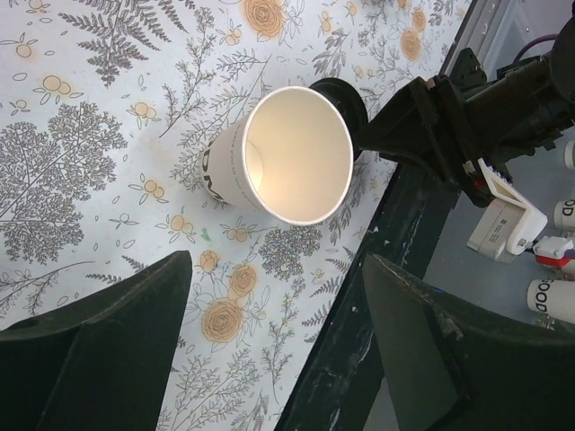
**How much does the wrist need to advance for the fingertips to be even with the bare cup seen at <298, 166>? Use centimetres. A rough figure will do.**
13 cm along the approach axis.

**Check whether the end effector's approach axis comes within 3 cm of the bare cup seen at <298, 166>.**
No

